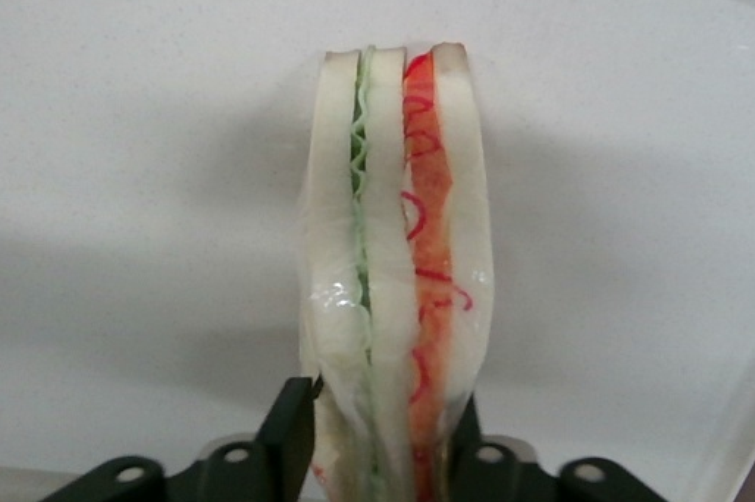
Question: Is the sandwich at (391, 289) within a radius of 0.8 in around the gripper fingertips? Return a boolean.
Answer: false

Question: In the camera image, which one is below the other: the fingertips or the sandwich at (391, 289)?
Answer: the fingertips

